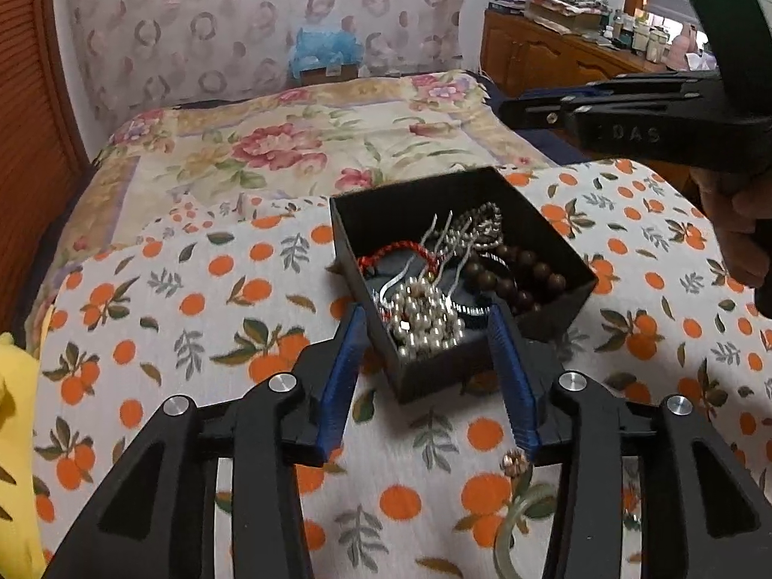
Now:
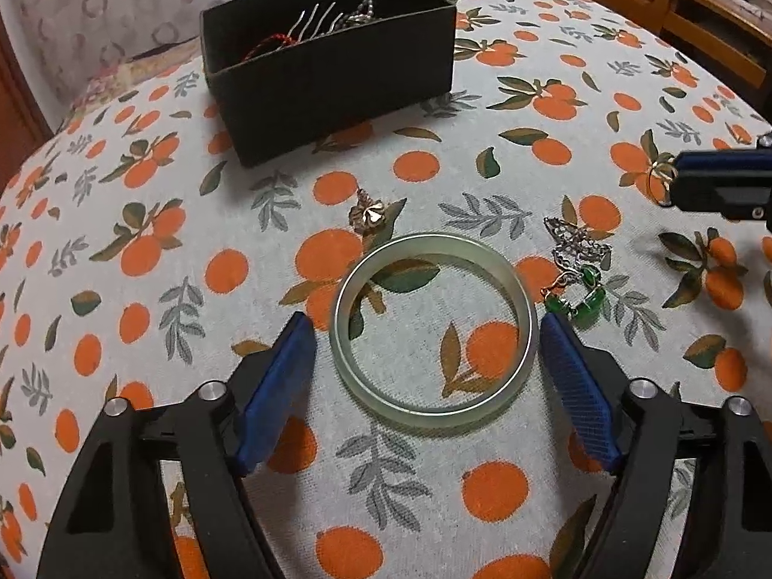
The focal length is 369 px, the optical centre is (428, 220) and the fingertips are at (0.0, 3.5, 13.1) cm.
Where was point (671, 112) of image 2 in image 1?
[722, 333]
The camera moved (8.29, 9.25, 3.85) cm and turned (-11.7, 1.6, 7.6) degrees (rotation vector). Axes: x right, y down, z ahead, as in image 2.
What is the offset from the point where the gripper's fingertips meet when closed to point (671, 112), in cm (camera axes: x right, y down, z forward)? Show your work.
Same point in image 1: (722, 333)
Lens distortion: too large to triangulate
Depth ≈ 21.7 cm
Right of the camera ≈ 17.7 cm
Down from the camera ≈ -7.8 cm
From the fingertips = (right, down, depth) − fingertips = (17.7, -7.8, 21.7) − (0.0, 3.5, 13.1) = (17.7, -11.3, 8.6) cm
If I closed now, would that point be between the fingertips? no
